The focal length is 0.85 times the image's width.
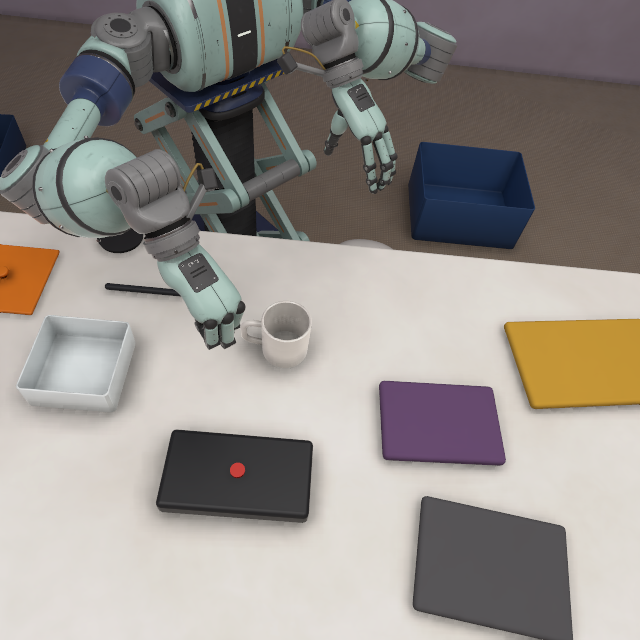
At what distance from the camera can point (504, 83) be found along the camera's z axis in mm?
2928

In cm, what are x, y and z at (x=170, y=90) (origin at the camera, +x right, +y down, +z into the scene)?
(-31.6, -48.5, 116.0)

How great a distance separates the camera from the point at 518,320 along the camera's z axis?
3.500ft

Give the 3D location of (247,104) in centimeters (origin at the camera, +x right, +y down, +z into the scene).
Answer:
(-16.4, -48.6, 123.9)

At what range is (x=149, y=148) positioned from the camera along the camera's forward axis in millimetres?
2384

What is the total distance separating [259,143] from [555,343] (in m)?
1.816

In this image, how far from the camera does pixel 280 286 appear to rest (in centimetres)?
106.5

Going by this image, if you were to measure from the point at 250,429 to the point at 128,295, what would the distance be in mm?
356

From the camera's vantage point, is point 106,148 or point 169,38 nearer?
point 106,148

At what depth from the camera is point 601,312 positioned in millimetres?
1096

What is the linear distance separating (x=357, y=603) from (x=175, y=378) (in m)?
0.451

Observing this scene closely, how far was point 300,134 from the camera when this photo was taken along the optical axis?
99.57 inches

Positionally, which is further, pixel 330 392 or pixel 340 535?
pixel 330 392

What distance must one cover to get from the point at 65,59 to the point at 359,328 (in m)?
2.514

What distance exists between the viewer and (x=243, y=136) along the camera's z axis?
134.8cm

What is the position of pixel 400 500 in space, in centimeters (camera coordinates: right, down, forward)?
(12.4, 27.8, 84.4)

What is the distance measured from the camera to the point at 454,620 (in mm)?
755

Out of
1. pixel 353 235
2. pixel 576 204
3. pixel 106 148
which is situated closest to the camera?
pixel 106 148

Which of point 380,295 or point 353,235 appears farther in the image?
point 353,235

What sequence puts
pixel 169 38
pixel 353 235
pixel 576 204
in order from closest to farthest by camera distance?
pixel 169 38 → pixel 353 235 → pixel 576 204

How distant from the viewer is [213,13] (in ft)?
3.359

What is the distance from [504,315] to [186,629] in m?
0.762

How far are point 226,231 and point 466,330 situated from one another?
789 millimetres
